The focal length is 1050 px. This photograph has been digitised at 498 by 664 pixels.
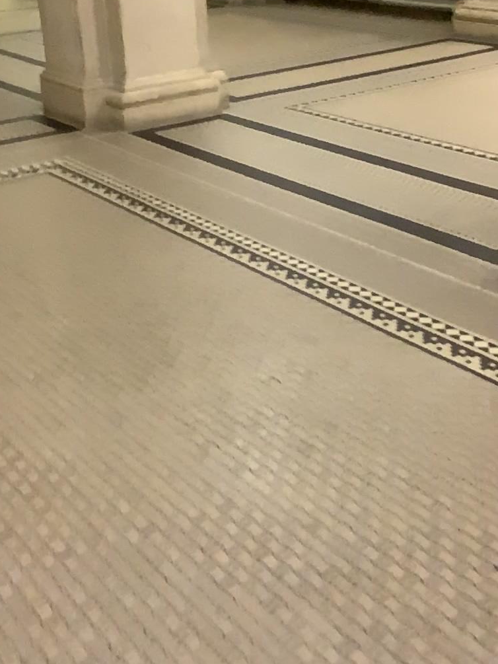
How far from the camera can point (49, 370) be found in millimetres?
3333

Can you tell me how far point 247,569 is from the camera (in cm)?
237

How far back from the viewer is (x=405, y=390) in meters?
3.10

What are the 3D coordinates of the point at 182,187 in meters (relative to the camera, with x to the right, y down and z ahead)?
(-0.31, -0.68, 4.95)

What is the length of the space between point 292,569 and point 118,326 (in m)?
1.46

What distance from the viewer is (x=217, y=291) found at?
12.6 ft

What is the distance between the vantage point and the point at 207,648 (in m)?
2.15

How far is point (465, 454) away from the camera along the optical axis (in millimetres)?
2754

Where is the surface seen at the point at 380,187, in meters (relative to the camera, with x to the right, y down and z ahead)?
(0.61, -0.67, 4.83)

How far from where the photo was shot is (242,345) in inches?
135

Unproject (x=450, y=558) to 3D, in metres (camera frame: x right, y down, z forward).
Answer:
(0.45, 0.50, 2.36)

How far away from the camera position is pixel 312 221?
447 cm

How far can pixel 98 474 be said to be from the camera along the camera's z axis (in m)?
2.76
